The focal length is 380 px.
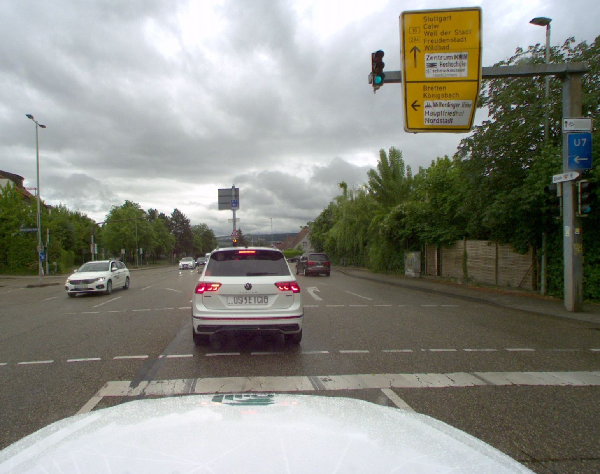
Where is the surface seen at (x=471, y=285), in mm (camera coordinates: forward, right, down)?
(17153, 6921, 2065)

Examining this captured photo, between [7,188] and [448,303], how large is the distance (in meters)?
38.3

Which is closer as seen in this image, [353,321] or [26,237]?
[353,321]

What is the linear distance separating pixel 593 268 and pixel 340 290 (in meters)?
7.55

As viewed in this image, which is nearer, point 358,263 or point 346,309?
point 346,309

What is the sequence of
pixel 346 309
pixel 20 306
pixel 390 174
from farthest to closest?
pixel 390 174 → pixel 20 306 → pixel 346 309

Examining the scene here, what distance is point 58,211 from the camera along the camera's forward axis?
5038 centimetres

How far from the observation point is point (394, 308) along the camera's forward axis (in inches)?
432

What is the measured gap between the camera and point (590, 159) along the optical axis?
11.0 meters

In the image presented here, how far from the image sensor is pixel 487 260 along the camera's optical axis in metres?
16.9

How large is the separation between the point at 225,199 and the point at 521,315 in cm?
2861

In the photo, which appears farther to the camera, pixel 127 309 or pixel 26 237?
pixel 26 237

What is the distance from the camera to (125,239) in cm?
5534

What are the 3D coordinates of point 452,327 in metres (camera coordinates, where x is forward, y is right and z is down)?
(8.24, 3.00, 1.84)

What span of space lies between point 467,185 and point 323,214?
104 feet

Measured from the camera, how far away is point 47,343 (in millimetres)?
6165

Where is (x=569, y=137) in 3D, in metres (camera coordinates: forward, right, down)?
(10.96, 6.65, -2.44)

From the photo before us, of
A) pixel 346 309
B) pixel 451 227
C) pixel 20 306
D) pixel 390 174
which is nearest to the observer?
pixel 346 309

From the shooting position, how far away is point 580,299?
40.9 feet

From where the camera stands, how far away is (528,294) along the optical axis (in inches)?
554

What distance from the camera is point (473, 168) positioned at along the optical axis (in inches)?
630

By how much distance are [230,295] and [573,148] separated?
996cm

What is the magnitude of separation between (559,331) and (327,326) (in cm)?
447
